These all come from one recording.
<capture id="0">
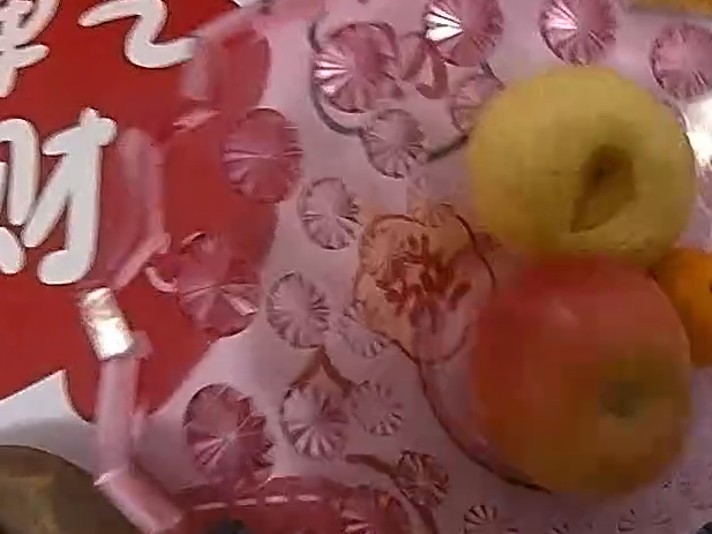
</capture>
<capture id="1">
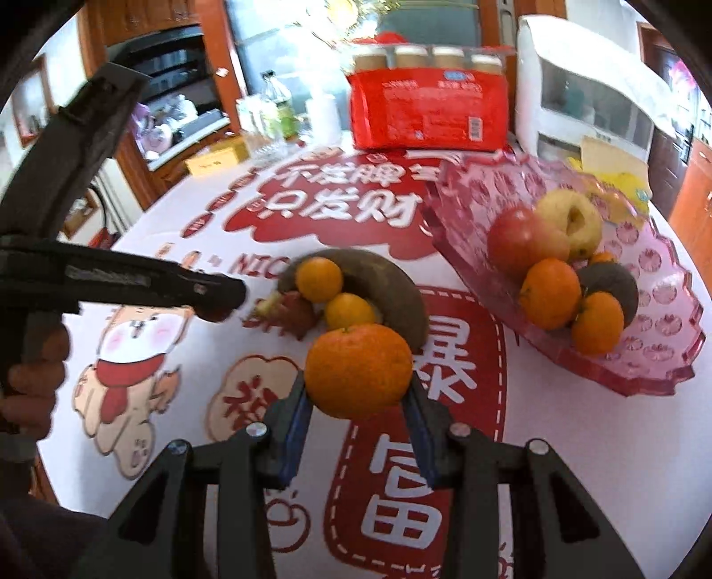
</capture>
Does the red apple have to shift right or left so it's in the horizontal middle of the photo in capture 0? left
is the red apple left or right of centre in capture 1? right
